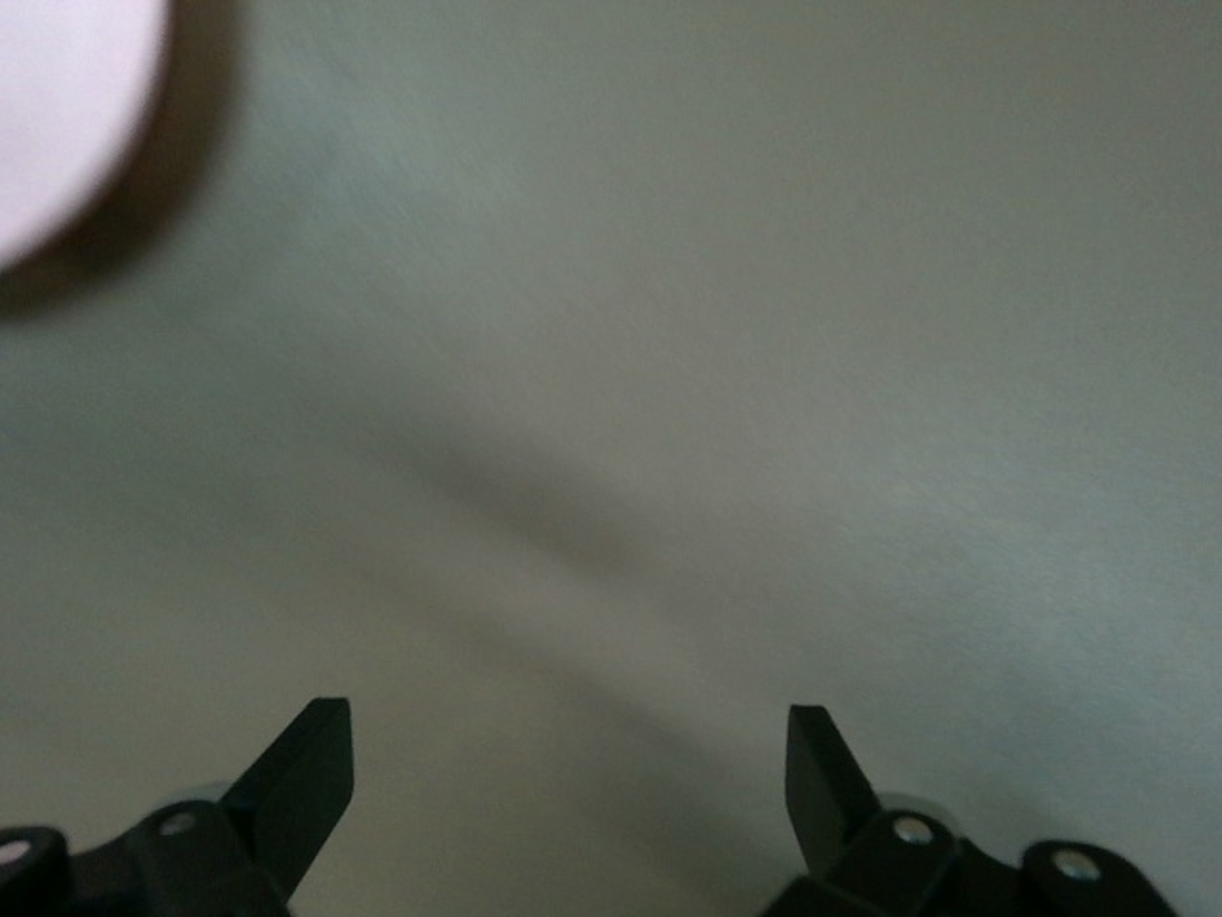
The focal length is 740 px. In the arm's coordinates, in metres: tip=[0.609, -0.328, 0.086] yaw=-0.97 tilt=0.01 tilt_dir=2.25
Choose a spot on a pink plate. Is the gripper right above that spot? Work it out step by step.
Pink plate: at (60, 113)
Where the gripper would land: (590, 622)
Error right in the image ≈ -0.164 m
Error up in the image ≈ 0.172 m
Image right, in the arm's axes = (cos(yaw), sin(yaw)) = (cos(-0.97), sin(-0.97)) = (0.565, -0.825)
Image up, in the arm's axes = (-sin(yaw), cos(yaw)) = (0.825, 0.565)
Move = error right · image right + error up · image up = -0.164 · (0.565, -0.825) + 0.172 · (0.825, 0.565) = (0.049, 0.232) m
Goal = tip + move = (0.609, -0.328) + (0.049, 0.232) = (0.658, -0.096) m
Length of the move = √(0.049² + 0.232²) = 0.237 m
Lined up (within 0.02 m)? 0.237 ≥ 0.02, so no
